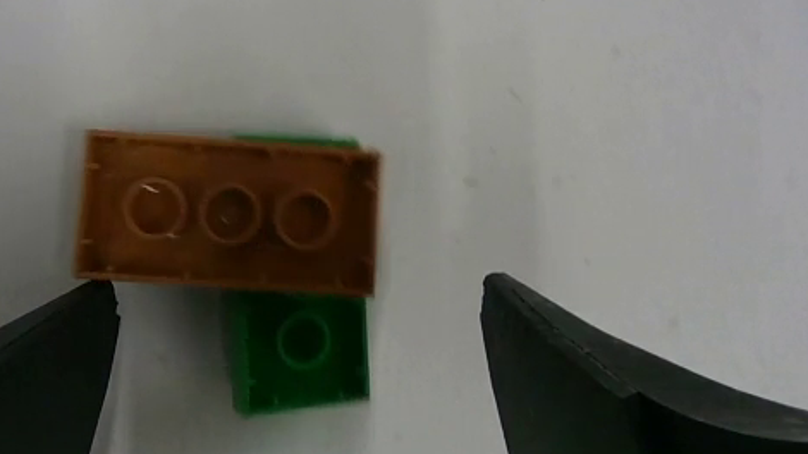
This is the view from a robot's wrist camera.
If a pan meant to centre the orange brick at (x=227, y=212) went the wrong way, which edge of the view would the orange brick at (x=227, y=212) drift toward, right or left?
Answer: Left
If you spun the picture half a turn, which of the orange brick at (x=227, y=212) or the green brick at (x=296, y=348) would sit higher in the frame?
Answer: The green brick
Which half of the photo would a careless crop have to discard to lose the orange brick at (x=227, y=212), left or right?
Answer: Left
